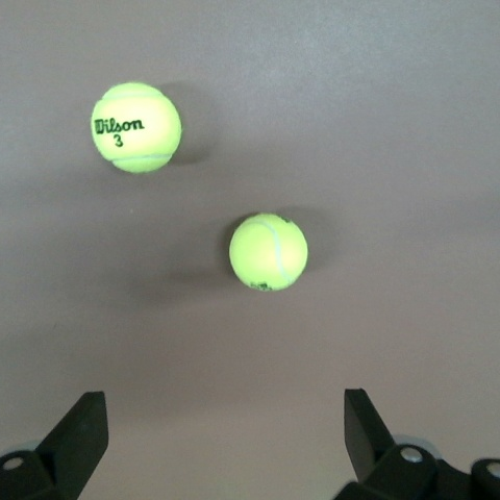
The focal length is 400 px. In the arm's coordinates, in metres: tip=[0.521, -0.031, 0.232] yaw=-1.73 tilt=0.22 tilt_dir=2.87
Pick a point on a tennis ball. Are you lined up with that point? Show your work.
Tennis ball: pixel (135, 122)
Spot straight below the gripper: (242, 252)
Offset right in the image ≈ -0.074 m
Offset up in the image ≈ 0.104 m
Image right, in the arm's axes = (cos(yaw), sin(yaw)) = (cos(-1.73), sin(-1.73)) = (-0.159, -0.987)
Image up, in the arm's axes = (-sin(yaw), cos(yaw)) = (0.987, -0.159)
Move = offset right · image right + offset up · image up = -0.074 · (-0.159, -0.987) + 0.104 · (0.987, -0.159) = (0.114, 0.057) m
New position = tip + move = (0.521, -0.031) + (0.114, 0.057) = (0.635, 0.026) m
Distance to move = √(0.114² + 0.057²) = 0.127 m
Lined up (within 0.02 m)? 0.127 ≥ 0.02, so no
